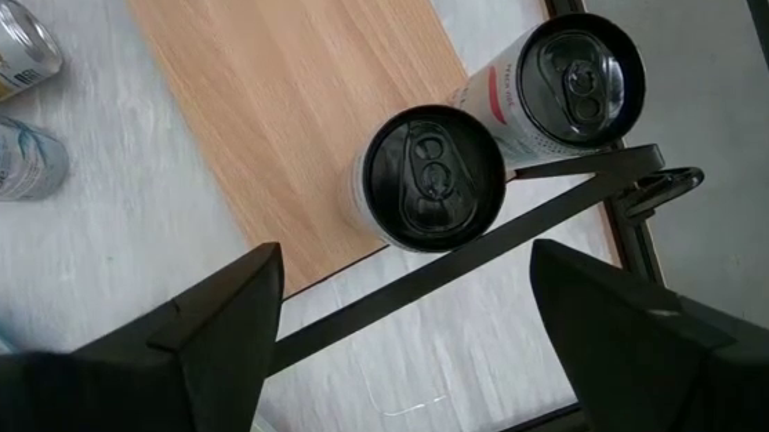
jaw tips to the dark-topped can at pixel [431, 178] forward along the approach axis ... 2.3 in
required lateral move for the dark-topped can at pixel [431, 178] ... right
